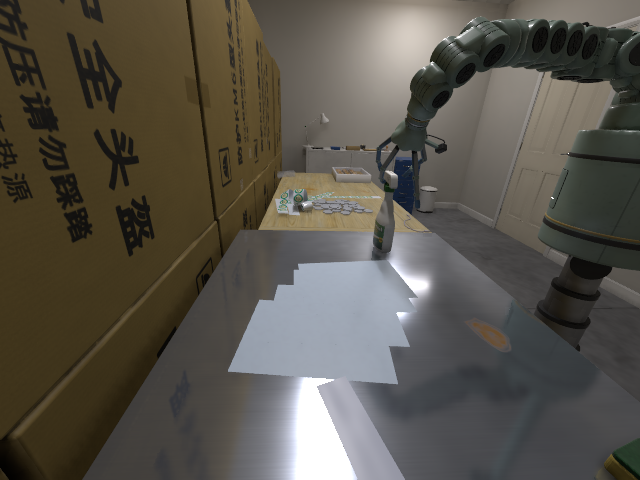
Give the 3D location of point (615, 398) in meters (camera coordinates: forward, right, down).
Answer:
(0.442, 0.496, 0.266)

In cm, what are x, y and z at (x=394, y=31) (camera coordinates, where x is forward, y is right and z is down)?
(341.8, 96.5, -270.2)

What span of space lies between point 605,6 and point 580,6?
278 mm

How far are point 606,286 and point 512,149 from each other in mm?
1841

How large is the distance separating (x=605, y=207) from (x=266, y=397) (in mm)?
940

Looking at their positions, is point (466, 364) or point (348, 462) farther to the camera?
point (466, 364)

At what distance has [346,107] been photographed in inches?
147.31

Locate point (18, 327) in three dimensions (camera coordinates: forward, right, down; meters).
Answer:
(0.280, -0.320, 0.093)

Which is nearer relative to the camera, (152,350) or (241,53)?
(152,350)

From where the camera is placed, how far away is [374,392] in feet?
1.432

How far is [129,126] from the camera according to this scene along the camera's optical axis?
45.1 centimetres

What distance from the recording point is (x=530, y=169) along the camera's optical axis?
3.008 m

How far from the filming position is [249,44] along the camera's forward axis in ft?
4.543

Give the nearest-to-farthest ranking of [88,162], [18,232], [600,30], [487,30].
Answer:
[18,232] < [88,162] < [487,30] < [600,30]

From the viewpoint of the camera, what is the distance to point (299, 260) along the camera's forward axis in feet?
2.802

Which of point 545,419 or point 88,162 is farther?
point 545,419

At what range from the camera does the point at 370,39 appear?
3439 millimetres

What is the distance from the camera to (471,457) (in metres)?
0.354

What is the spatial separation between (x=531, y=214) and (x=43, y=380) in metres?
3.858

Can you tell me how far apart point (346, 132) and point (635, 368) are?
11.793ft

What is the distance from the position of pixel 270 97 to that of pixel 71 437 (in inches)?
101.21

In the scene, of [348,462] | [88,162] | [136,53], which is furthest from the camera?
[136,53]

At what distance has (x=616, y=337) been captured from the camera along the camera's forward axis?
170.2 centimetres
